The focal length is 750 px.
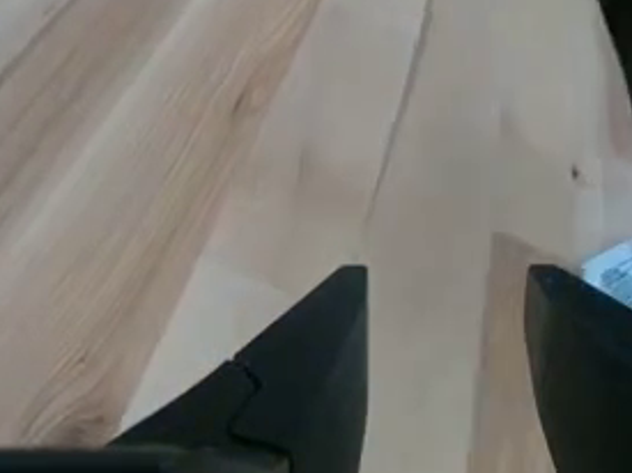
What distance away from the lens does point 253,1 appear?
11.49 inches

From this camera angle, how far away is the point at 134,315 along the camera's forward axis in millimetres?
198

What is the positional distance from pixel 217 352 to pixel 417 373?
5.7cm

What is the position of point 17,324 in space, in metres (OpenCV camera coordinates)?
(-0.071, 0.021, 0.188)

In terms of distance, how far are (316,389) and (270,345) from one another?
12 millimetres

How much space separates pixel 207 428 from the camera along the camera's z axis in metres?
0.063

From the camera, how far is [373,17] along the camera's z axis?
311mm

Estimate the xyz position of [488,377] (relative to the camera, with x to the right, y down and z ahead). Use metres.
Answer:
(0.052, 0.042, 0.221)

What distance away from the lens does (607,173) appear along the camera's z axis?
299mm

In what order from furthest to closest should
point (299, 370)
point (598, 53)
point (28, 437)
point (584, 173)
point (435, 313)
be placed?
1. point (598, 53)
2. point (584, 173)
3. point (435, 313)
4. point (28, 437)
5. point (299, 370)

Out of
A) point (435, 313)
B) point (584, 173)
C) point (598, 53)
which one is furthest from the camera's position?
point (598, 53)

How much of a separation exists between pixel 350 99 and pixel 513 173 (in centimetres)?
6.9

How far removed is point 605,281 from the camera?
0.851 feet

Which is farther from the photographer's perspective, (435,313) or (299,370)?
(435,313)

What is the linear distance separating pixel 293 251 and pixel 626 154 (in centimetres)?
17.0

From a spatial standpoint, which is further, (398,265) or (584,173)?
(584,173)

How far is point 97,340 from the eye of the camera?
0.627 ft

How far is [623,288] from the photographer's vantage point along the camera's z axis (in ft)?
0.851

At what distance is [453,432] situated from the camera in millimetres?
207

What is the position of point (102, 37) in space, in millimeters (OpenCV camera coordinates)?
(-71, -67, 253)

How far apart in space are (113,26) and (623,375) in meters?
0.228
